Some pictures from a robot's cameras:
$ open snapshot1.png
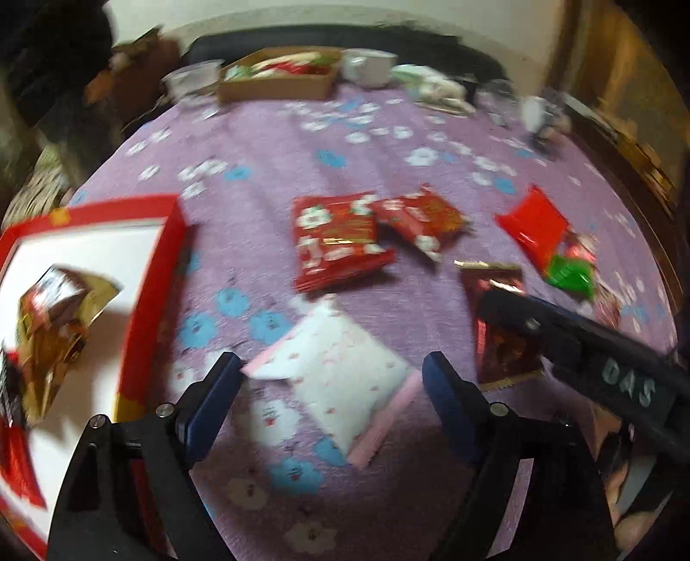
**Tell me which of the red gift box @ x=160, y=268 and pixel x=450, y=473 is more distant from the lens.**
The red gift box @ x=160, y=268.

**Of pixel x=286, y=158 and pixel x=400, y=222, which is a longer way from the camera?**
Pixel x=286, y=158.

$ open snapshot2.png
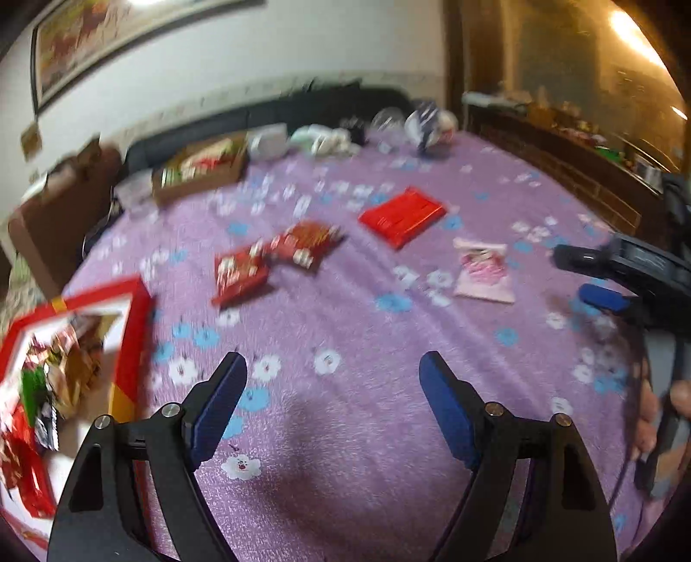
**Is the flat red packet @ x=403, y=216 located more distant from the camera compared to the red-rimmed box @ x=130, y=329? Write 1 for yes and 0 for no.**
1

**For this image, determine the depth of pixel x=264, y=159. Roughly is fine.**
48 centimeters.

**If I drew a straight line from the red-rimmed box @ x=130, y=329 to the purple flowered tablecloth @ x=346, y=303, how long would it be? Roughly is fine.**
18 centimeters.

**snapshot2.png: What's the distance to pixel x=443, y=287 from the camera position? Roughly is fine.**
21 centimeters.

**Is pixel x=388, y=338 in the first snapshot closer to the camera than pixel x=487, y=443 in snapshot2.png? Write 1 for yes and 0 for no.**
0

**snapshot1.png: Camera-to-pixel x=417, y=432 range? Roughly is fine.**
11 centimeters.

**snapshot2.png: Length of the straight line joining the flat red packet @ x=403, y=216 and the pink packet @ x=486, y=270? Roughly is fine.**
11 centimeters.

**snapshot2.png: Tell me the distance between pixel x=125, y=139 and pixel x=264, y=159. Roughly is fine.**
163 centimeters.

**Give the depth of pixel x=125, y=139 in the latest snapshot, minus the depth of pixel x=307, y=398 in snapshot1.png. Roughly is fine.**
108 centimeters.

